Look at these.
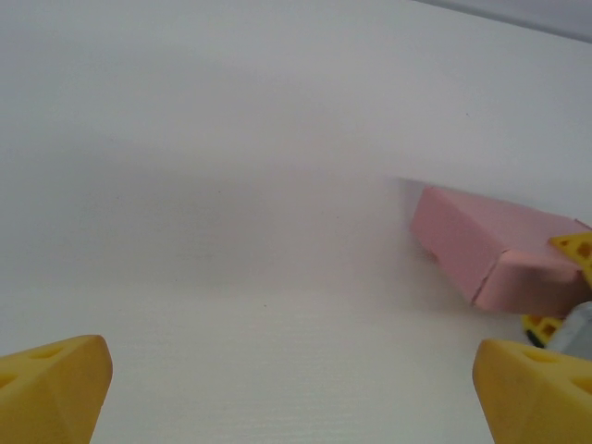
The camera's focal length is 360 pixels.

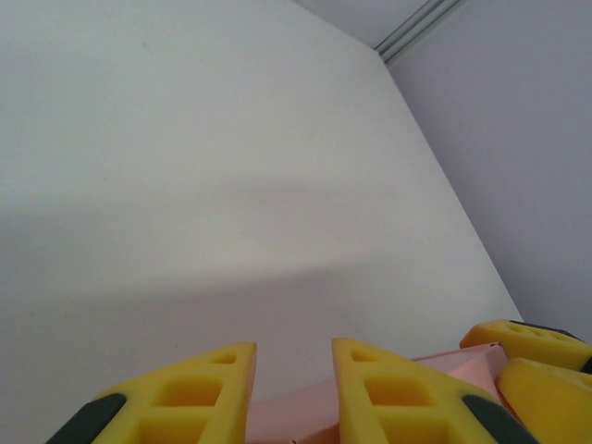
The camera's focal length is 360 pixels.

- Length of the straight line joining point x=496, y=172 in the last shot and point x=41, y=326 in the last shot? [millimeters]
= 676
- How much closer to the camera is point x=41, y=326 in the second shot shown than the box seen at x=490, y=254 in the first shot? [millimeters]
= 76
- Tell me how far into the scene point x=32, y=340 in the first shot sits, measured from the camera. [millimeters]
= 223
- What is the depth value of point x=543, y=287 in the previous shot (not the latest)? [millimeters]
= 217
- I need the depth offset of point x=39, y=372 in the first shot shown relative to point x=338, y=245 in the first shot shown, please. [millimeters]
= -226
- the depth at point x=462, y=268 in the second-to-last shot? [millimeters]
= 235
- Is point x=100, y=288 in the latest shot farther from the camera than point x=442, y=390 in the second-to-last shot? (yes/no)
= No.
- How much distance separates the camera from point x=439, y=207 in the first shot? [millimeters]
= 272
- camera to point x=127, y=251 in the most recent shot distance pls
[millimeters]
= 176
